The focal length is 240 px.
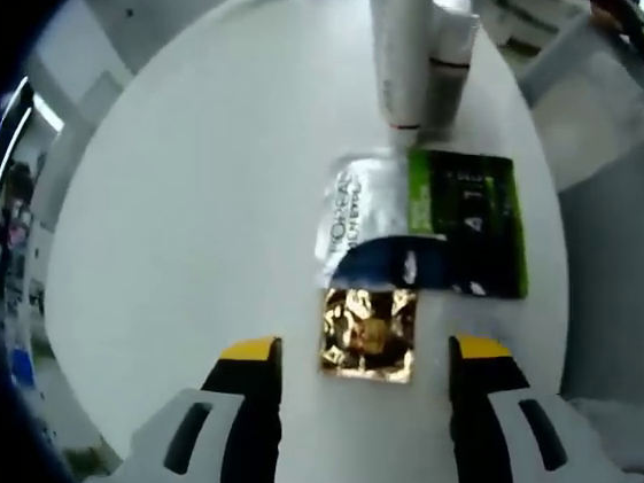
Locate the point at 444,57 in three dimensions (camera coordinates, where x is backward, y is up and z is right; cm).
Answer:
(-10.3, 11.2, 7.0)

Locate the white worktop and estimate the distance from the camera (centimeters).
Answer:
(195, 205), 22.4 centimeters

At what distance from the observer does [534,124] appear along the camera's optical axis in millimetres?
162

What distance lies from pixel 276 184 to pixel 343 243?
3.26 inches

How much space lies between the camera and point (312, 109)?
0.742ft

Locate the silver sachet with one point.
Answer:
(361, 199)

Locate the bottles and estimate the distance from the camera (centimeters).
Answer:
(447, 61), 10.4 centimeters

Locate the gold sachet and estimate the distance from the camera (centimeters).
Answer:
(367, 334), 15.2 centimeters

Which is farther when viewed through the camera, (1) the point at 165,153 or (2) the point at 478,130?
(1) the point at 165,153

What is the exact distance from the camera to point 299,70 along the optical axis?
260 mm

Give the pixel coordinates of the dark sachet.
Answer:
(409, 263)

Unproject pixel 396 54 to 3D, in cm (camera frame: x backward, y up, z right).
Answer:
(-9.9, 10.2, 3.7)

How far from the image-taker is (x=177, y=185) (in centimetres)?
24.4

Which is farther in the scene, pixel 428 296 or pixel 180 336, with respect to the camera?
pixel 180 336

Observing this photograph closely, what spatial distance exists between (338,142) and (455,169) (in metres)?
0.103

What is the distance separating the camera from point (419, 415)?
4.92 inches

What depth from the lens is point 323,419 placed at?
14.0cm

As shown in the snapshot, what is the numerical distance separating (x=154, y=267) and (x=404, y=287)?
0.246m

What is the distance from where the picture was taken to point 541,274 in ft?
0.420

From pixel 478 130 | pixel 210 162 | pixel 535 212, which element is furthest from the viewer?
pixel 210 162

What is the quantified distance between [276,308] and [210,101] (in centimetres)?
30.6

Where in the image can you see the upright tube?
(402, 44)

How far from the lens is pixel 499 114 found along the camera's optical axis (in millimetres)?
175
